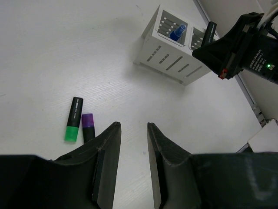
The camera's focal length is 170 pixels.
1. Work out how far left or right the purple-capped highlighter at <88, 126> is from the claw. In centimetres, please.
11 cm to the left, more or less.
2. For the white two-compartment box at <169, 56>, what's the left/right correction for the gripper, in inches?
It's 3 in to the right.
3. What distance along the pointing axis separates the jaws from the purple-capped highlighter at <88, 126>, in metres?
0.13 m more.
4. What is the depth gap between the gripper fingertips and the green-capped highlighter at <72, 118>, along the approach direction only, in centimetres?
14 cm forward.
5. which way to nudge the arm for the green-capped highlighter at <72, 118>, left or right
Left!
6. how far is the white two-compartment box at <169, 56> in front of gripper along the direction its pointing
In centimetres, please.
Something like 29 cm.
